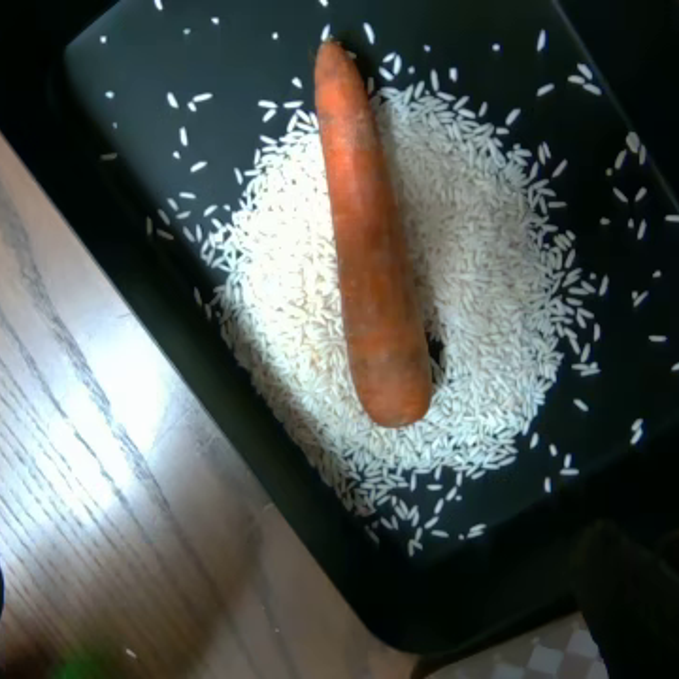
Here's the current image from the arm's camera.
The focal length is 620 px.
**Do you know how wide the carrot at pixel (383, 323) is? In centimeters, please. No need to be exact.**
2

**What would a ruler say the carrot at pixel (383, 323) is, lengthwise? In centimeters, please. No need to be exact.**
13

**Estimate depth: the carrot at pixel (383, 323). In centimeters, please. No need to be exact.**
21

